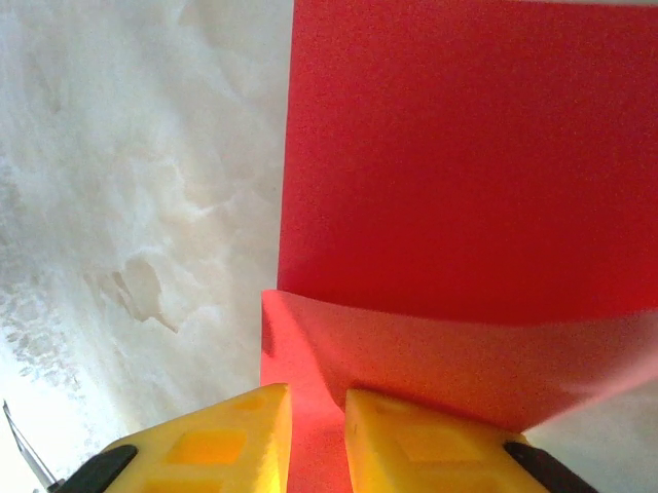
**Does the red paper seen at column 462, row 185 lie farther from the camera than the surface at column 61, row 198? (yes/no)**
no

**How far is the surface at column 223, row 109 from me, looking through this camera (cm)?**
roughly 9.2 centimeters

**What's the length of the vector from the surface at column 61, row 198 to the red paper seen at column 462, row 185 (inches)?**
roughly 7.2 inches

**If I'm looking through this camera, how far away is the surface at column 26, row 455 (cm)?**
roughly 55.7 centimeters

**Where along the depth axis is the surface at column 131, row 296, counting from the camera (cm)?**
roughly 15.8 centimeters

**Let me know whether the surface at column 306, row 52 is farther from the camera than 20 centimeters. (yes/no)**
no

